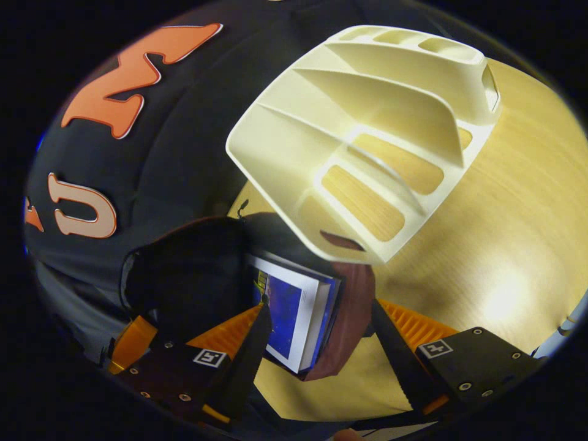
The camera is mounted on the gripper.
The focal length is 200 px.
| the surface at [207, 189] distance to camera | 528 mm |
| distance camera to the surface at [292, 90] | 218 mm |
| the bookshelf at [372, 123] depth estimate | 266 mm |
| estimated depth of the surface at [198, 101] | 358 mm |
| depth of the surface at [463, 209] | 166 mm |
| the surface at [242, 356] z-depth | 74 mm |
